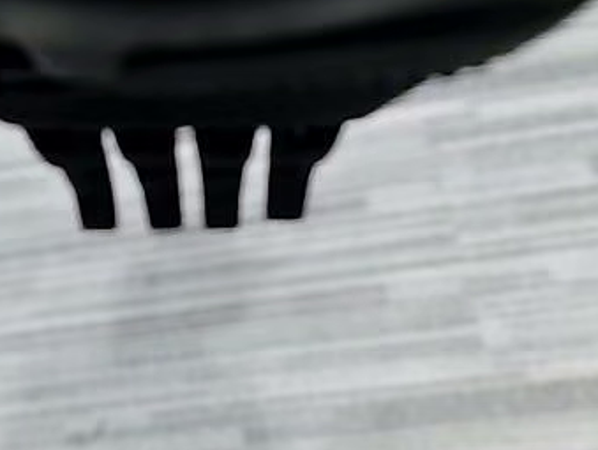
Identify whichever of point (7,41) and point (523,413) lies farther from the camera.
Point (523,413) is the farther one.

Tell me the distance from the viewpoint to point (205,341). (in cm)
It's about 61.1cm away.

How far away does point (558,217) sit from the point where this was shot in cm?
68.4cm or so.

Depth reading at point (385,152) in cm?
That's 69.5cm.

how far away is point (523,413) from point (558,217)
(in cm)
approx 22.9cm

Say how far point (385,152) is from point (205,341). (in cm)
I get 32.3cm.

